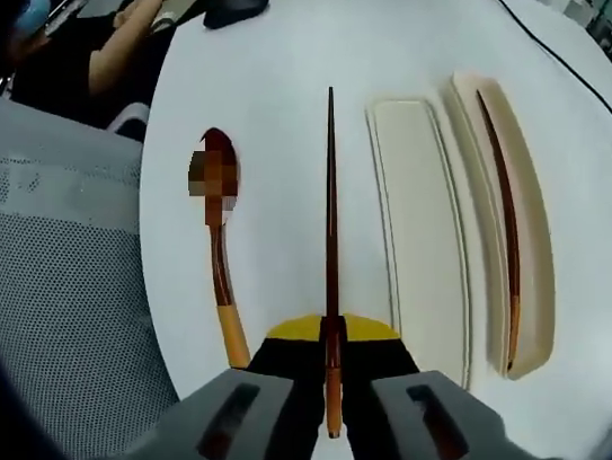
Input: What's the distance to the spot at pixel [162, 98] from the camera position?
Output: Approximately 212 mm.
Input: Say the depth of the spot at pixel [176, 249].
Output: Maybe 172 mm.
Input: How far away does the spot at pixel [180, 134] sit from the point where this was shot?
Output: The depth is 192 mm.
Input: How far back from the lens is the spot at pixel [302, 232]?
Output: I'd say 155 mm.
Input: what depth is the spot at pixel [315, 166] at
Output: It's about 161 mm away.
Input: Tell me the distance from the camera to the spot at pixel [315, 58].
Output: 179 mm from the camera.
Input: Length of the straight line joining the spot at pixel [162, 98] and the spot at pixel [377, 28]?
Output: I'd say 254 mm.
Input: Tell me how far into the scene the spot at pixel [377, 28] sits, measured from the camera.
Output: Roughly 176 mm.
